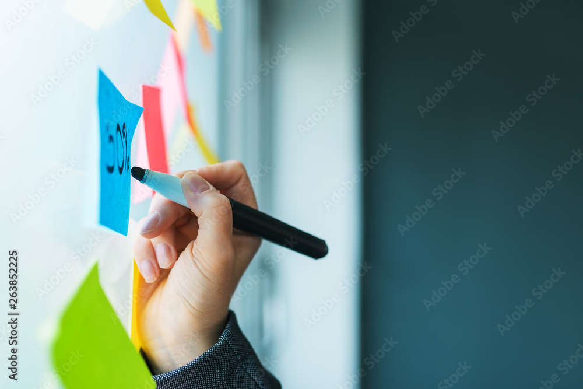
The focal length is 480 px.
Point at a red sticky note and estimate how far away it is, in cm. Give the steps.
Position in the image: (154, 128)
Opposite edges: (148, 85), (159, 170)
Span in pixels = sqrt((159 - 148)^2 + (170 - 85)^2) = 86 px
True span: about 5.0 cm
Distance = focal length * true span / span in pixels = 480 * 5.0 / 86 = 27.9 cm
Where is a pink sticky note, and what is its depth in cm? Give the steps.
Position in the image: (169, 88)
Opposite edges: (167, 142), (171, 37)
Span in pixels = sqrt((171 - 167)^2 + (142 - 37)^2) = 105 px
True span: about 6.8 cm
Distance = focal length * true span / span in pixels = 480 * 6.8 / 105 = 31.1 cm
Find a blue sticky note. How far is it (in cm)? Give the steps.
Position in the image: (115, 153)
Opposite edges: (99, 69), (117, 231)
Span in pixels = sqrt((117 - 99)^2 + (231 - 69)^2) = 163 px
True span: about 7.1 cm
Distance = focal length * true span / span in pixels = 480 * 7.1 / 163 = 20.9 cm
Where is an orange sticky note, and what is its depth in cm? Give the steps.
Position in the image: (203, 31)
Opposite edges: (196, 9), (209, 51)
Span in pixels = sqrt((209 - 196)^2 + (51 - 9)^2) = 44 px
True span: about 3.4 cm
Distance = focal length * true span / span in pixels = 480 * 3.4 / 44 = 37.1 cm
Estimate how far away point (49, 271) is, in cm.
18.5
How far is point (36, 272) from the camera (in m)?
0.178
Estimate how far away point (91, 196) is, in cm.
19.8
